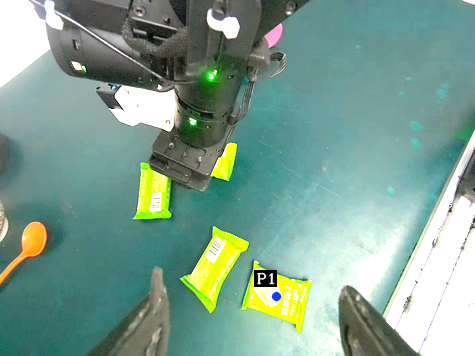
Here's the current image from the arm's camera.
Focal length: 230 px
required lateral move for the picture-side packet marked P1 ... right
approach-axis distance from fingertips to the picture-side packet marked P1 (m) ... 0.111
